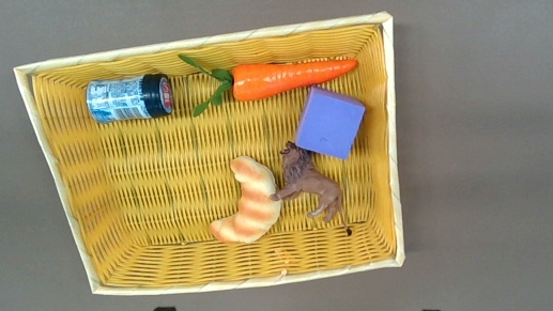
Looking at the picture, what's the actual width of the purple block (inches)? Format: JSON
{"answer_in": 2.4}
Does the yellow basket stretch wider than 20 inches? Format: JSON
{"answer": false}
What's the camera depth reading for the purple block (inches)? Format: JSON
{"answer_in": 17.5}
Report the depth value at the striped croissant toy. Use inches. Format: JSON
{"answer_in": 19.9}
